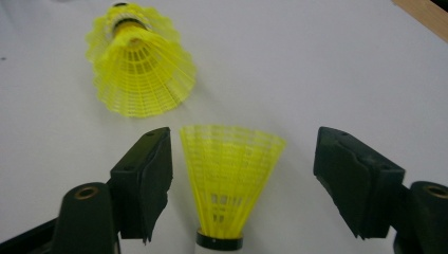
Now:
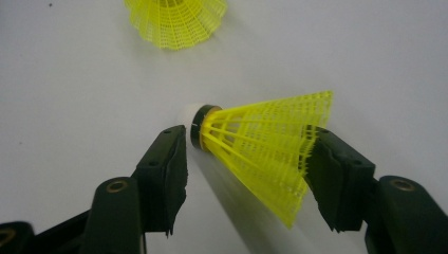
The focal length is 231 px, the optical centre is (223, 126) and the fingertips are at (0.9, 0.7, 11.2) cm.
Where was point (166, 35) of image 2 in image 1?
[133, 103]
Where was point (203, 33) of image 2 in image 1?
[171, 101]
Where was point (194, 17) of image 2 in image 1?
[163, 85]
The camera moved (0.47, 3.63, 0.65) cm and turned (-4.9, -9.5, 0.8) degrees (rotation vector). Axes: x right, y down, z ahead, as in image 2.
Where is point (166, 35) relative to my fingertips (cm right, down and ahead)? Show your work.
Same point in image 1: (133, 103)
Lens distortion: small
With the camera's turn undone = (133, 103) rotated by (4.9, 9.5, -0.8) degrees = (174, 85)
Disparity in y = 85 - 35 = 50 px
Pixels from centre = 85 - 126 = -41 px
Depth = (focal length * move down - pixels from centre * move ahead) / disparity = (231 * 3.63 - (-41) * 0.65) / 50 = (838.53 - (-26.65)) / 50 = 865.18 / 50 = 17.3 cm
Right of the camera = (x - centre x) * depth / focal length = (166 - 223) * 17.3 / 231 = -4.3 cm
Down from the camera = (y - centre y) * depth / focal length = (35 - 126) * 17.3 / 231 = -6.8 cm
From the fingertips = (right, down, depth) - fingertips = (-4.3, -6.8, 17.3) - (0.9, 0.7, 11.2) = (-5.2, -7.5, 6.1) cm
Between the fingers? no
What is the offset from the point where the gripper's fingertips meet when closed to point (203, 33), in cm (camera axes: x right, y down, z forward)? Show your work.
Same point in image 1: (171, 101)
Lens distortion: small
With the camera's turn undone = (171, 101) rotated by (4.9, 9.5, -0.8) degrees = (209, 82)
Disparity in y = 82 - 33 = 49 px
Pixels from centre = 82 - 126 = -44 px
Depth = (focal length * move down - pixels from centre * move ahead) / disparity = (231 * 3.63 - (-44) * 0.65) / 49 = (838.53 - (-28.6)) / 49 = 867.13 / 49 = 17.7 cm
Right of the camera = (x - centre x) * depth / focal length = (203 - 223) * 17.7 / 231 = -1.5 cm
Down from the camera = (y - centre y) * depth / focal length = (33 - 126) * 17.7 / 231 = -7.1 cm
From the fingertips = (right, down, depth) - fingertips = (-1.5, -7.1, 17.7) - (0.9, 0.7, 11.2) = (-2.4, -7.8, 6.5) cm
Between the fingers? no
